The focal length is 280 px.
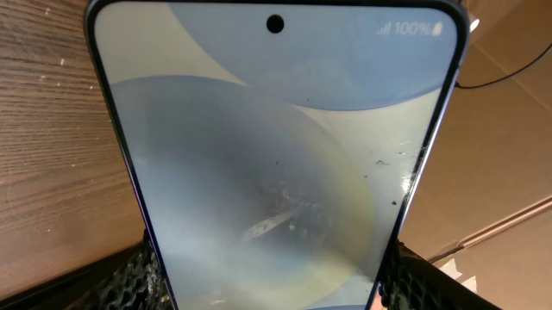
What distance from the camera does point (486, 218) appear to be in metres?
0.807

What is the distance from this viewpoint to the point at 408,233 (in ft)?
3.046

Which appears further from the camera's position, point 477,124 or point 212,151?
point 477,124

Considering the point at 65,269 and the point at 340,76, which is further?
the point at 65,269

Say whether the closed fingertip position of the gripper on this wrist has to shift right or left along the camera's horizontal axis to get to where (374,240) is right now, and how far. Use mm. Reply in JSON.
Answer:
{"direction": "right", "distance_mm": 30}

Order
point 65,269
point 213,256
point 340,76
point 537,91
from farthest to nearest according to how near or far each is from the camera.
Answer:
point 537,91 > point 65,269 > point 213,256 > point 340,76

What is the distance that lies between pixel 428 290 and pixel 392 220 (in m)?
0.019

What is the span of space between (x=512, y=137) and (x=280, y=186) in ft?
3.051

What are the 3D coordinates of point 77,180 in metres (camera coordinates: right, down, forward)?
(-0.133, 0.017, 0.185)

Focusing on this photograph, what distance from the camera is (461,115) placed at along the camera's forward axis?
80.5 cm

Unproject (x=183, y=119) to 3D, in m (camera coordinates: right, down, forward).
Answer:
(-0.022, -0.008, 0.065)

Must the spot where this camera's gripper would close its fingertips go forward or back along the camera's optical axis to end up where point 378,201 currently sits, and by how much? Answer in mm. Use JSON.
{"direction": "back", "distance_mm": 18}

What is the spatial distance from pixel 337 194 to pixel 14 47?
125mm

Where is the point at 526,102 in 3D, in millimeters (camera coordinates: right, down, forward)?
(652, -138, 724)

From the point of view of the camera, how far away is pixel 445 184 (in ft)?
2.797

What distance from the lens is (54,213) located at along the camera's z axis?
0.199m

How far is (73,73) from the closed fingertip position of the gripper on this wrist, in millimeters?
116

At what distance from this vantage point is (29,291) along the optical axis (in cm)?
28.0

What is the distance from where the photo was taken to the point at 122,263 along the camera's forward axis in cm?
7.3

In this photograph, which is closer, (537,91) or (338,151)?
(338,151)

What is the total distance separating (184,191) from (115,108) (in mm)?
26

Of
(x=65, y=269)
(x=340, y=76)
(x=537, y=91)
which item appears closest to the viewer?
(x=340, y=76)

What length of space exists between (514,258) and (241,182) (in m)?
1.026

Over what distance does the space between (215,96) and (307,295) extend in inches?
3.00

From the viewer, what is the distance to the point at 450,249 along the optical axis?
2.845ft

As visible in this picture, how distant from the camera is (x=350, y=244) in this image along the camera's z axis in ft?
0.280

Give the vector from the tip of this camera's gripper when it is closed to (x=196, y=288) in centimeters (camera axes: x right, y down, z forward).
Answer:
(-2.7, 1.2, 0.1)
